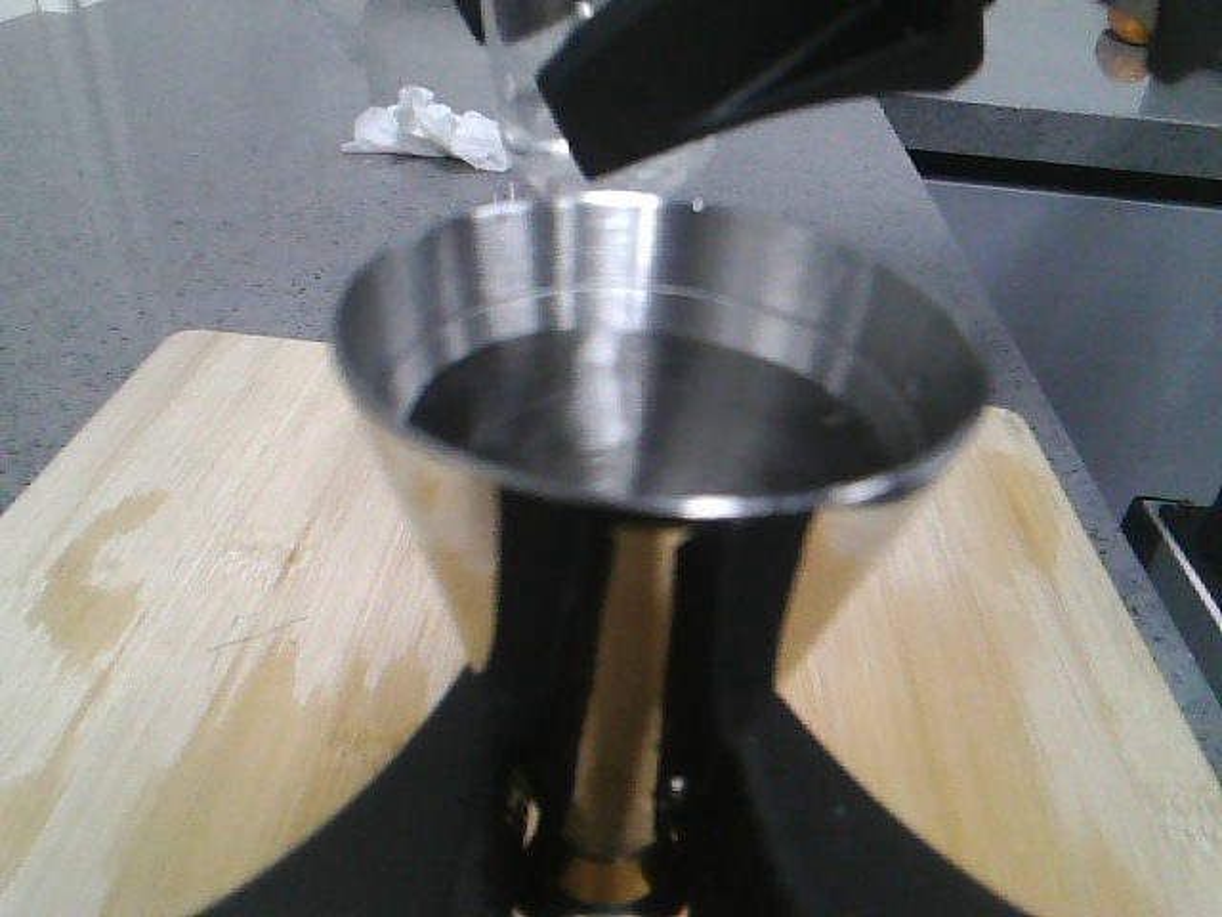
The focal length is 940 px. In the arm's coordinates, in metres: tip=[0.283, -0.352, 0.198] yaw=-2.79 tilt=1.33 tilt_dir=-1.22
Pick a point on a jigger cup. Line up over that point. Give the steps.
Jigger cup: pixel (659, 419)
Spot straight below the gripper: (608, 687)
Offset right in the image ≈ 0.004 m
Offset up in the image ≈ -0.001 m
Image right, in the arm's axes = (cos(yaw), sin(yaw)) = (cos(-2.79), sin(-2.79)) = (-0.939, -0.344)
Image up, in the arm's axes = (-sin(yaw), cos(yaw)) = (0.344, -0.939)
Move = offset right × image right + offset up × image up = 0.004 × (-0.939, -0.344) + (-0.001) × (0.344, -0.939) = (-0.004, 0.000) m
Target = tip + move = (0.283, -0.352) + (-0.004, 0.000) = (0.279, -0.352) m
Distance to move = √((-0.004)² + 0.000²) = 0.004 m
Lined up to begin with (within 0.02 m)? 0.004 < 0.02, so yes
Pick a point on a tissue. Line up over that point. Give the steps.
Tissue: pixel (417, 125)
Spot straight below the gripper: (608, 687)
Offset right in the image ≈ -0.097 m
Offset up in the image ≈ 0.413 m
Image right, in the arm's axes = (cos(yaw), sin(yaw)) = (cos(-2.79), sin(-2.79)) = (-0.939, -0.344)
Image up, in the arm's axes = (-sin(yaw), cos(yaw)) = (0.344, -0.939)
Move = offset right × image right + offset up × image up = -0.097 × (-0.939, -0.344) + 0.413 × (0.344, -0.939) = (0.233, -0.354) m
Target = tip + move = (0.283, -0.352) + (0.233, -0.354) = (0.516, -0.706) m
Distance to move = √(0.233² + (-0.354)²) = 0.424 m
Lined up to begin with (within 0.02 m)? 0.424 ≥ 0.02, so no
